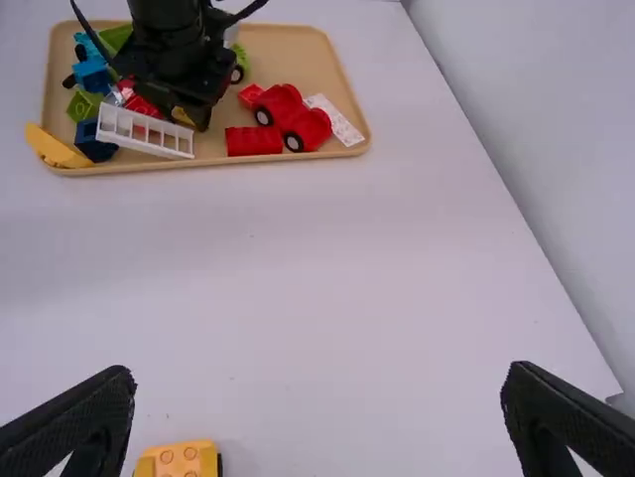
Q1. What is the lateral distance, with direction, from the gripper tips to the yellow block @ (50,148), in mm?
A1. 264 millimeters to the left

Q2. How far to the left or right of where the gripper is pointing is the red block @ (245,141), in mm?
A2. 86 millimeters to the left

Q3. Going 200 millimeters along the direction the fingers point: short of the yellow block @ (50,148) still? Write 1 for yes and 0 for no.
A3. 1

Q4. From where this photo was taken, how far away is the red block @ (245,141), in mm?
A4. 445 millimeters

